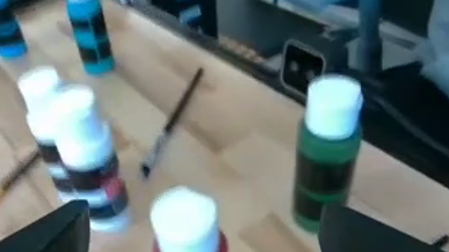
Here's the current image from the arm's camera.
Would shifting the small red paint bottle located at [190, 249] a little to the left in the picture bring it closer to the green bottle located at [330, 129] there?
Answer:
no
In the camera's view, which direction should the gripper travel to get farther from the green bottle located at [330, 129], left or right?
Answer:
left
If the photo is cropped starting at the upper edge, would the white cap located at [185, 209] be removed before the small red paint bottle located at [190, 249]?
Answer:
yes
